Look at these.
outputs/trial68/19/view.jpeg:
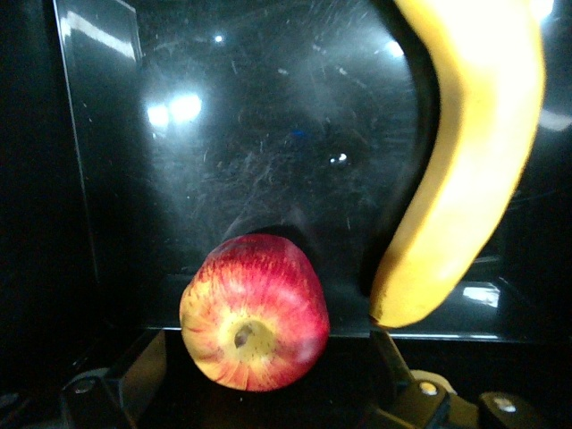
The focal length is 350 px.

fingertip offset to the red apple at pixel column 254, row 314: 0.4 cm to the left, 2.4 cm up, 1.9 cm back
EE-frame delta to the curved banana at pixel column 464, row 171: 8.6 cm to the right, 8.4 cm up, 0.8 cm back
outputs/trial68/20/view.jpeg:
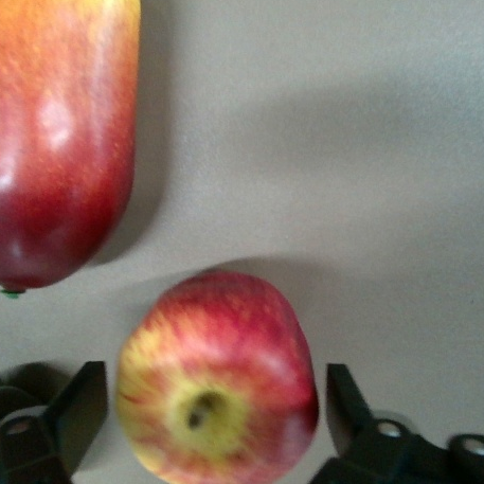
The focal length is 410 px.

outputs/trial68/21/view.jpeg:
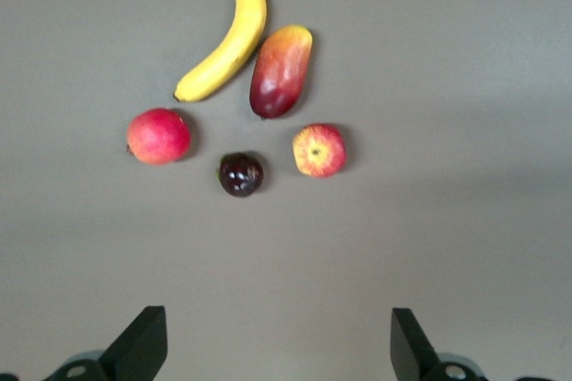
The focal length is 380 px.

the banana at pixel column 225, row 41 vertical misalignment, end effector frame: 21.4 cm up
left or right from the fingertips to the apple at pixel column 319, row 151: Right
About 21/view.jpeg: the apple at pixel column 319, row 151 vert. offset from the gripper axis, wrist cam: 7.5 cm up
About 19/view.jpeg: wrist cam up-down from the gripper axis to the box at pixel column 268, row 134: 10.5 cm up
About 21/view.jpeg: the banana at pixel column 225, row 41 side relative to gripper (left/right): Left
